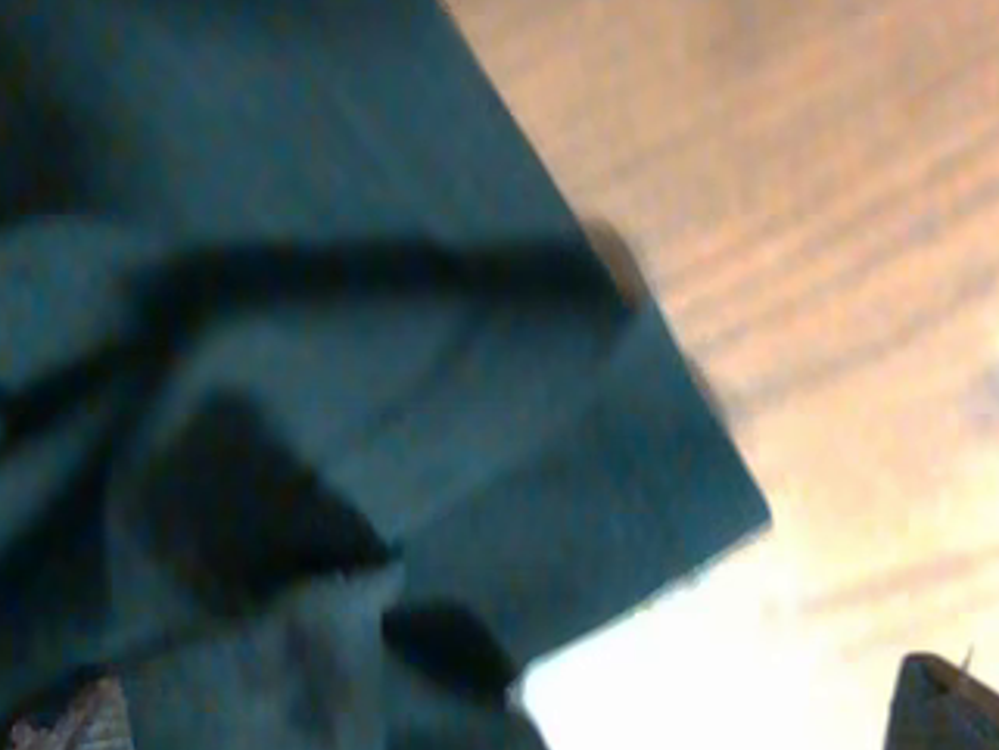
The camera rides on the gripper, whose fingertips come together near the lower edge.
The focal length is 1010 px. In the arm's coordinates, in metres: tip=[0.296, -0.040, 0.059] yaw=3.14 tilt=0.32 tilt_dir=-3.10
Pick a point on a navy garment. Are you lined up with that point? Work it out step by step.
Navy garment: at (85, 346)
Spot straight below the gripper: (365, 433)
Offset right in the picture: about -0.038 m
Offset up in the picture: about 0.017 m
Picture right, in the arm's axes = (cos(yaw), sin(yaw)) = (cos(3.14), sin(3.14)) = (-1.000, 0.002)
Picture up, in the arm's axes = (-sin(yaw), cos(yaw)) = (-0.002, -1.000)
Move = offset right * picture right + offset up * picture up = -0.038 * (-1.000, 0.002) + 0.017 * (-0.002, -1.000) = (0.038, -0.017) m
Goal = tip + move = (0.296, -0.040) + (0.038, -0.017) = (0.334, -0.057) m
Distance to move = sqrt(0.038^2 + (-0.017)^2) = 0.042 m
Lined up (within 0.02 m)? 0.042 >= 0.02, so no
